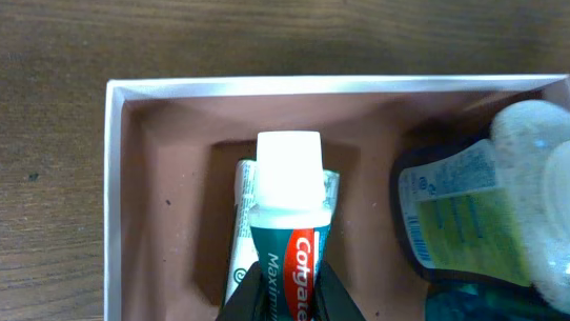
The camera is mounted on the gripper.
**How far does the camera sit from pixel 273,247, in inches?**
3.2

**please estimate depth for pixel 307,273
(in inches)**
3.2

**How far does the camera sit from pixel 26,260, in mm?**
182

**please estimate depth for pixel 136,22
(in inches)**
8.6

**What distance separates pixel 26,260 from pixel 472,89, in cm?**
23.8

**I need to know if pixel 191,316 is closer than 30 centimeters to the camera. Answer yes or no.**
yes

